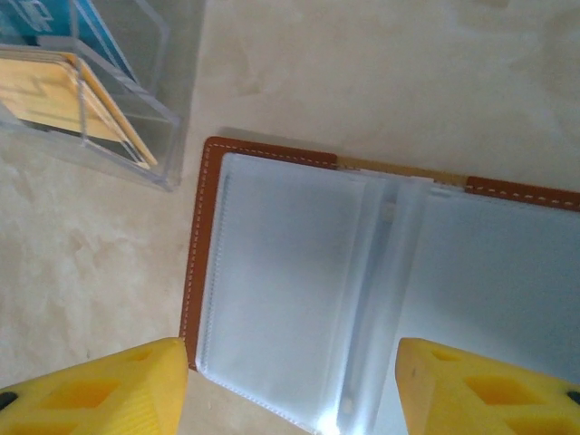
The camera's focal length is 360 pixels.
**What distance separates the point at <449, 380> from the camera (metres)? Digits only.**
0.068

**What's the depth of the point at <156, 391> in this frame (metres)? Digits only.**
0.074

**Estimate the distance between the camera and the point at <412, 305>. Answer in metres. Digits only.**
0.111

